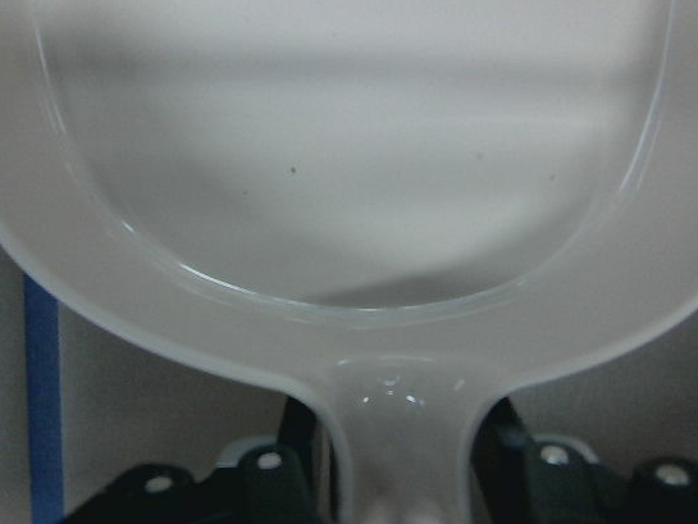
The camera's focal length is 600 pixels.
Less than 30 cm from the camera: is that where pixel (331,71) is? yes
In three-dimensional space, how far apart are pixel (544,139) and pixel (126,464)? Best guess: 16.9 cm.
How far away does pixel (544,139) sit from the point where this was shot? That's 19.6 cm.
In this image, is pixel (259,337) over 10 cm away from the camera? yes
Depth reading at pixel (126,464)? I'd say 18.7 cm.
